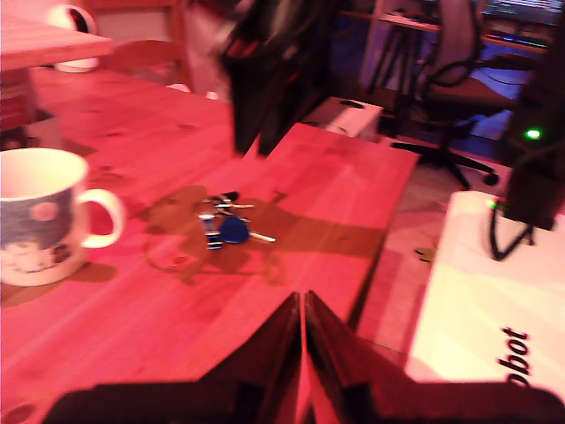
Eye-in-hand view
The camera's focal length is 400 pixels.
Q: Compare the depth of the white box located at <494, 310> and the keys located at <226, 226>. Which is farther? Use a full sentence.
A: In terms of distance to the camera, between the white box located at <494, 310> and the keys located at <226, 226> the larger belongs to the keys.
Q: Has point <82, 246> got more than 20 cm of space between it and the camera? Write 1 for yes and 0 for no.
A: 1
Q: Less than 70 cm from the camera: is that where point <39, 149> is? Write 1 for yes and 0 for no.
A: 1
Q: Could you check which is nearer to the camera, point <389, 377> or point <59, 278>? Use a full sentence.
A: Of point <389, 377> and point <59, 278>, the camera is closer to point <389, 377>.
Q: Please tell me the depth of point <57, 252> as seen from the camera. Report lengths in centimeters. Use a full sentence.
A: From the lens, point <57, 252> is about 30.8 cm away.
